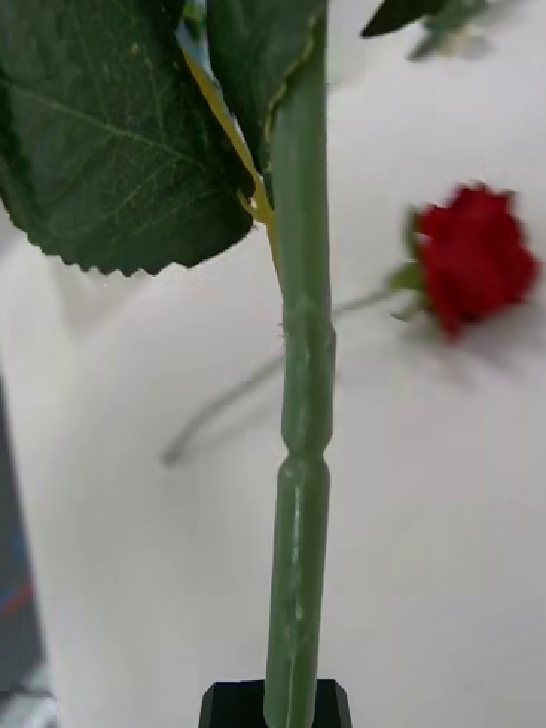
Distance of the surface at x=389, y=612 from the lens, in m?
About 0.294 m.
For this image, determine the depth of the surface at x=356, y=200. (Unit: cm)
About 50.4 cm.
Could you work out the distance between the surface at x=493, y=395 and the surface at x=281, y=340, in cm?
About 18.0 cm.
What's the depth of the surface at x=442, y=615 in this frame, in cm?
About 27.8 cm.
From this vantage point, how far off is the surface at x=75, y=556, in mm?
About 467 mm.
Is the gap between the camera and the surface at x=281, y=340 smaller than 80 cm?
Yes.
